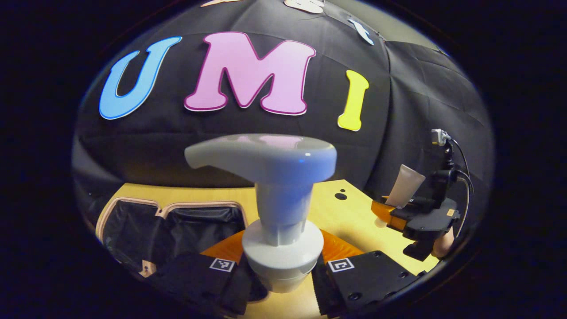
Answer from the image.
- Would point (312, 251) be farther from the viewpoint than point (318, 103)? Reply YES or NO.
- NO.
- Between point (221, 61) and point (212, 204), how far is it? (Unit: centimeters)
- 45.1 centimetres.
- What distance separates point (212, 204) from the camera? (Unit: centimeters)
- 33.9 centimetres.
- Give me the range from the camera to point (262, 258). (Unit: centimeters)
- 6.6 centimetres.
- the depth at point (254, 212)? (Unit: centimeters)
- 43.2 centimetres.
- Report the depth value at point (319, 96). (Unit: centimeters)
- 43.6 centimetres.
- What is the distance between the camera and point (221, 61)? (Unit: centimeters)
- 26.9 centimetres.
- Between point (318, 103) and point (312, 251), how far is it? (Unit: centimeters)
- 49.0 centimetres.
